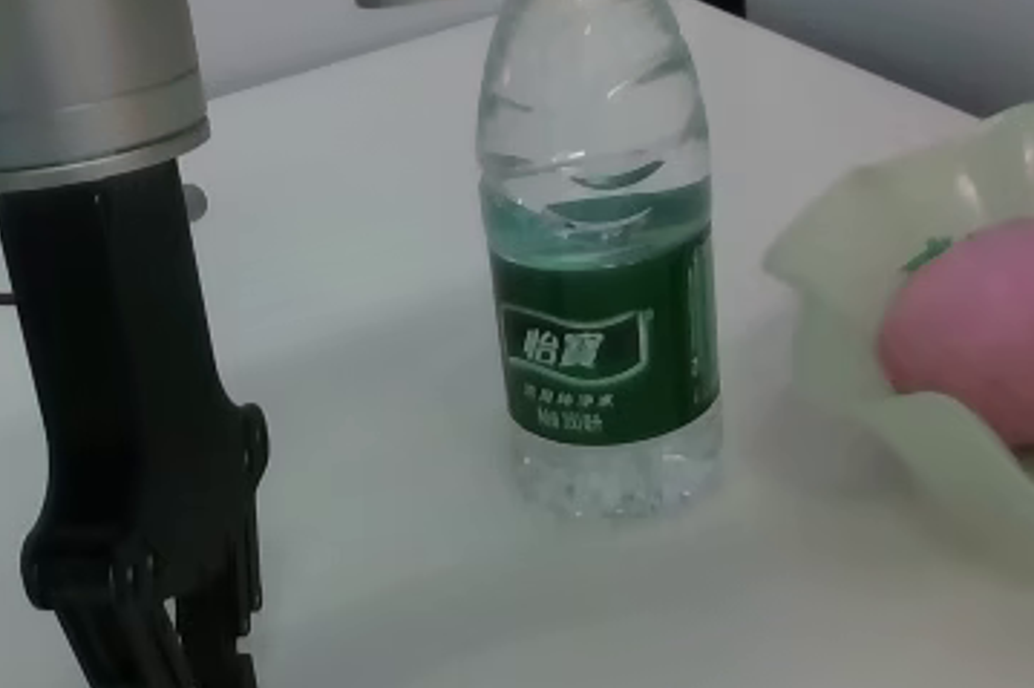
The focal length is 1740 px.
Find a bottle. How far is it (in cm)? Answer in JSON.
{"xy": [600, 200], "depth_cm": 43.6}
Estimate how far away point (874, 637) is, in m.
0.434
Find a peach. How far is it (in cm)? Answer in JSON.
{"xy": [1021, 332], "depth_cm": 45.2}
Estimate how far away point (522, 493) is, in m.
0.516
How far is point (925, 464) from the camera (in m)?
0.433
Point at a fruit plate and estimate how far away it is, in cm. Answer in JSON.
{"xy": [845, 292], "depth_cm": 49.6}
